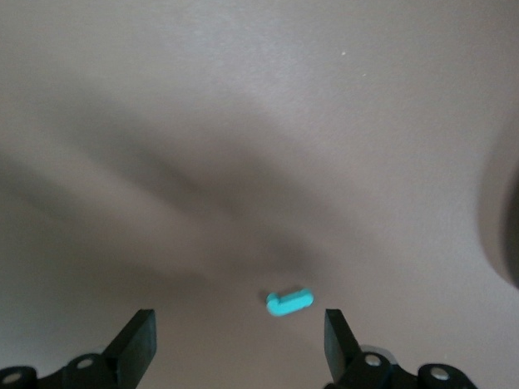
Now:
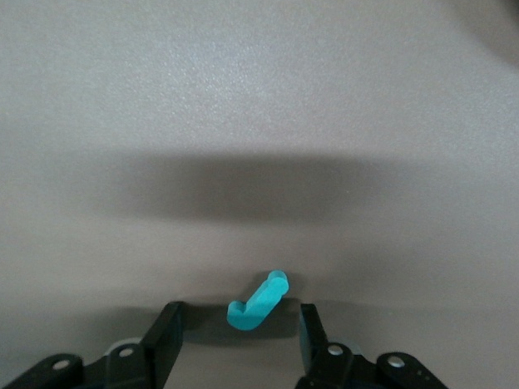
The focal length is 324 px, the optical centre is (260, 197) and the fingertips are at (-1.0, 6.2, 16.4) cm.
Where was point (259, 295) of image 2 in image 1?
[291, 299]
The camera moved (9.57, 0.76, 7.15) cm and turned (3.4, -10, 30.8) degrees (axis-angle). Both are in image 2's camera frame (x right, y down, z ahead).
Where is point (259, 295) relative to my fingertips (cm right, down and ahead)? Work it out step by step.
Same point in image 1: (291, 299)
Lens distortion: small
Corrected for the turn = (291, 299) rotated by (-3.4, 10, -30.8) degrees = (405, 277)
Parallax in x = 405 − 259 = 146 px
Pixels from centre = 405 − 260 = 145 px
Depth = (focal length × move right − pixels from centre × move ahead) / parallax = (324 × 9.57 − 145 × 7.15) / 146 = (3100.68 − 1036.75) / 146 = 2063.93 / 146 = 14.1 cm
Right of the camera = (x − centre x) × depth / focal length = (259 − 260) × 14.1 / 324 = 0.0 cm
Down from the camera = (y − centre y) × depth / focal length = (295 − 197) × 14.1 / 324 = 4.3 cm
Offset = (right, down, depth) − fingertips = (0.0, 4.3, 14.1) − (-1.0, 6.2, 16.4) = (1.0, -1.9, -2.3) cm
Between the fingers? no
